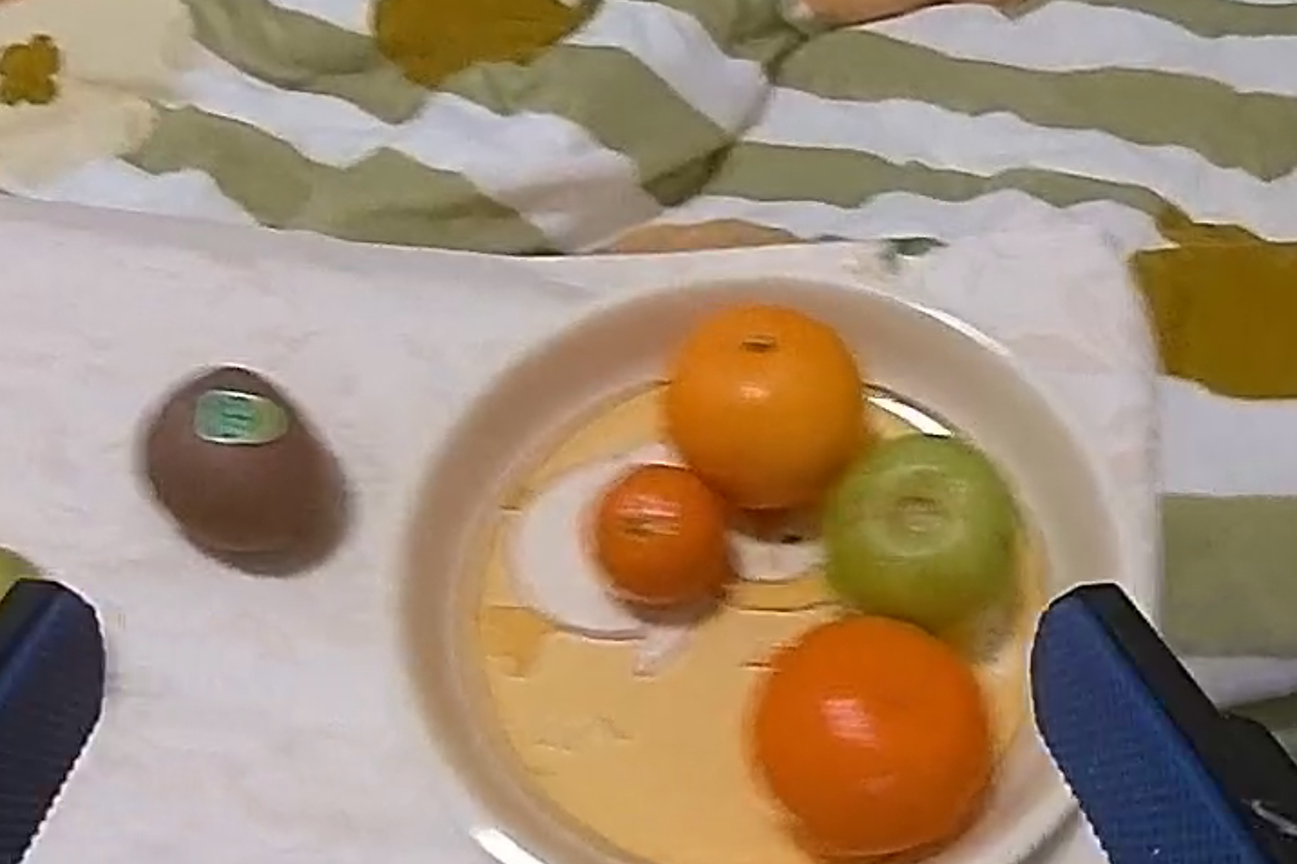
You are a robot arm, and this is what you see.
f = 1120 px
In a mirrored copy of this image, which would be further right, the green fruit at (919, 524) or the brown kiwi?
the brown kiwi

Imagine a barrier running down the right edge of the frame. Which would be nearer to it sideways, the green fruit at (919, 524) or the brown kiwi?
the green fruit

